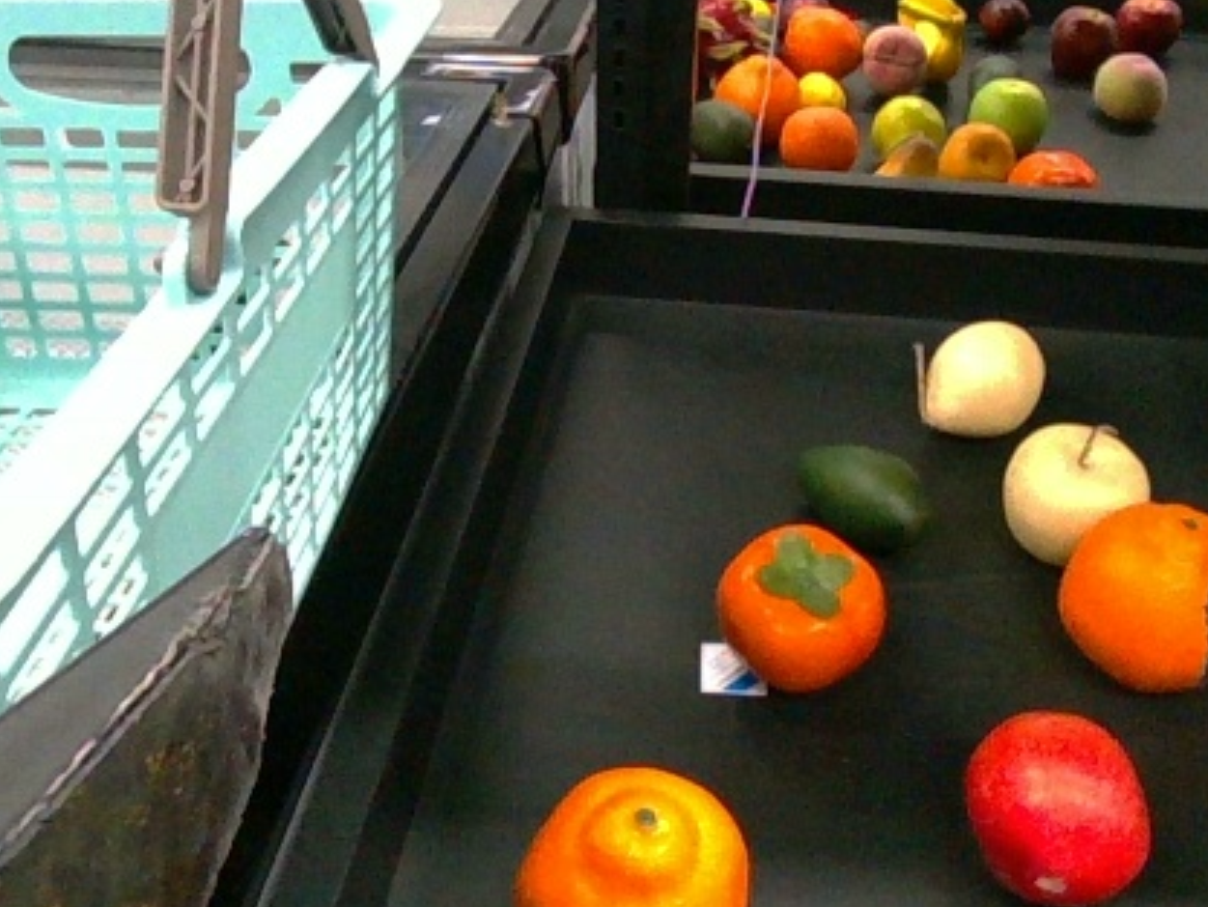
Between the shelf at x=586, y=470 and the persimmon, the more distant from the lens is the shelf.
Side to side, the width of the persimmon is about 83 mm.
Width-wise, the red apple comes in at 76 mm.
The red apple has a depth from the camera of 485 mm.
